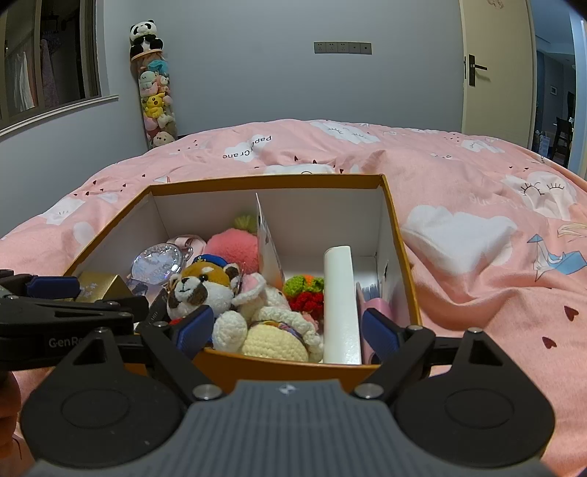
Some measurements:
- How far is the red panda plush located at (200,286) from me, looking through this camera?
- Roughly 226 mm
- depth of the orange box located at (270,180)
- Roughly 302 mm
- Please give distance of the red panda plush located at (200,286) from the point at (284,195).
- Roughly 144 mm
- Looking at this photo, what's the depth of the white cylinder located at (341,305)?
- Roughly 215 mm
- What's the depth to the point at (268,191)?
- Roughly 311 mm
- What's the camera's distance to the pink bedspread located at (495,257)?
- Roughly 228 mm
